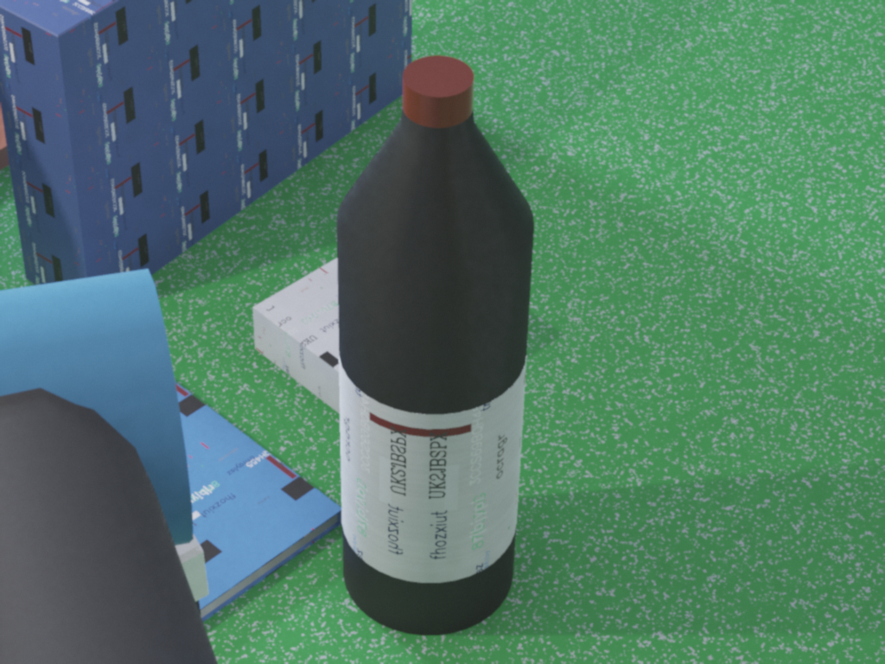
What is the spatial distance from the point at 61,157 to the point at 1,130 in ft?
0.71

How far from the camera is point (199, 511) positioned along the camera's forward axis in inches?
44.76

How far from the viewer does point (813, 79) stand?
1.45 metres

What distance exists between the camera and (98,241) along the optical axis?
123.5 centimetres

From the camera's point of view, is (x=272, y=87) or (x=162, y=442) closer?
(x=162, y=442)

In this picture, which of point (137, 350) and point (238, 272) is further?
point (238, 272)

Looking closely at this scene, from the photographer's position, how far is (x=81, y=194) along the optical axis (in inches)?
47.40

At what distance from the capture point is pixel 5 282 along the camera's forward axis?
128.5 centimetres

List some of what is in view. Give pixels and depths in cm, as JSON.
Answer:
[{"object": "bottle", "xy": [432, 363], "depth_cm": 96.6}]

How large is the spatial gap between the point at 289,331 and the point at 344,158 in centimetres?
20.4

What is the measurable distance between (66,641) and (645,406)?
0.67m

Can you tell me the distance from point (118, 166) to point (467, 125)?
35.4 cm

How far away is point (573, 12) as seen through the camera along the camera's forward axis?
59.28 inches

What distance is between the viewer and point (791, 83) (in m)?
1.45

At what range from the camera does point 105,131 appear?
119.7 cm

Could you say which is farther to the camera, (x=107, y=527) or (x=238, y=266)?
(x=238, y=266)

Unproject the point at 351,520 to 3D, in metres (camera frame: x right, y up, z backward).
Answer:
(-0.045, -0.093, -1.068)

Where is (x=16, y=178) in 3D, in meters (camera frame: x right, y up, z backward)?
(-0.241, 0.087, -1.232)
